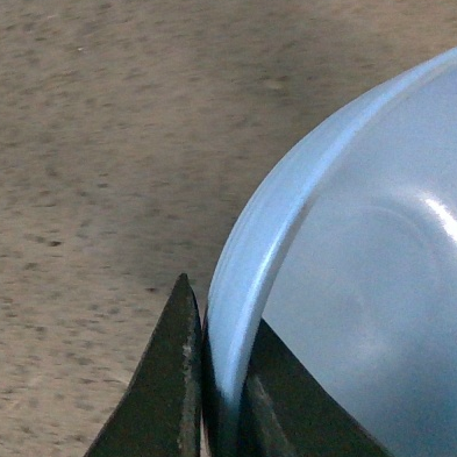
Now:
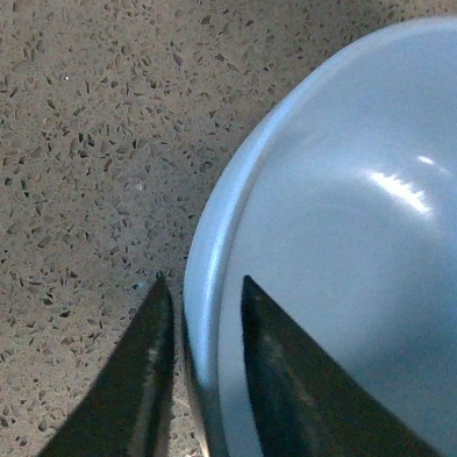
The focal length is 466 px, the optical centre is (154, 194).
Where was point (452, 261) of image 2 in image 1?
out of view
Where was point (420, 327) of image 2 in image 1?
out of view
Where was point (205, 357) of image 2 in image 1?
moved
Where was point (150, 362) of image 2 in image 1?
on the gripper
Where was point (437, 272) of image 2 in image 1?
out of view
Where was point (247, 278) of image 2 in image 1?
on the gripper
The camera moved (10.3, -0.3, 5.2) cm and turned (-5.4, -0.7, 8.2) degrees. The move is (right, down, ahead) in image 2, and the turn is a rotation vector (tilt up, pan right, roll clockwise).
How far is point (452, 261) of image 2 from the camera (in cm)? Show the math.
Match in image 1: out of view, so can't triangulate
Depth: about 14.6 cm
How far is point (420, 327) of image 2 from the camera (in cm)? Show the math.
Match in image 1: out of view, so can't triangulate
Depth: about 14.3 cm
